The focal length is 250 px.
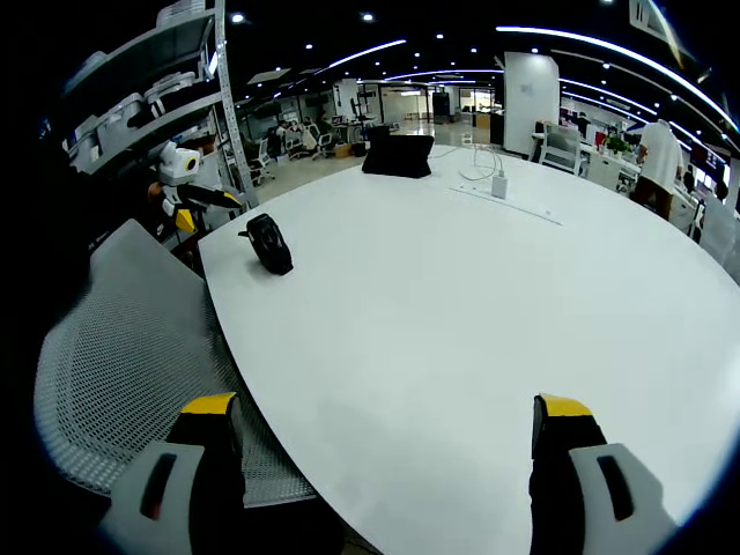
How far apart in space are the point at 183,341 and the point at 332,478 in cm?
22.9

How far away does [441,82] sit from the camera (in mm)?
4512

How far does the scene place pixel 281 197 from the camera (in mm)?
694

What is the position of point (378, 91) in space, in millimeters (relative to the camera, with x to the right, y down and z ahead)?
(-14, -4611, 4562)

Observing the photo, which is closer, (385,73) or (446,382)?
(446,382)

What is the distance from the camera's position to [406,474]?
150 mm

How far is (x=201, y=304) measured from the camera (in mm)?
342

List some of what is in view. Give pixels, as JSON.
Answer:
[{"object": "grey mesh chair", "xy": [115, 348]}]

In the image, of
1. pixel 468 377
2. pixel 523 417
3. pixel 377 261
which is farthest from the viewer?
pixel 377 261

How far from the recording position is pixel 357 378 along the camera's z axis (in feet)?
0.739

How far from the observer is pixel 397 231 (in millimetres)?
429

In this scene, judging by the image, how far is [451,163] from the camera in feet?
2.544

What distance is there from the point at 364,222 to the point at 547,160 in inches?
110.87

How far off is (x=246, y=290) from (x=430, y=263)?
28.9 cm

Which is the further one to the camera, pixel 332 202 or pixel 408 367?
pixel 332 202

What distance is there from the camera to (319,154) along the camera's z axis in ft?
14.637

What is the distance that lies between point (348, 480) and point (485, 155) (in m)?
1.130

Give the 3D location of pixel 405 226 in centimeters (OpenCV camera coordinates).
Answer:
(4.8, -10.8, 44.3)
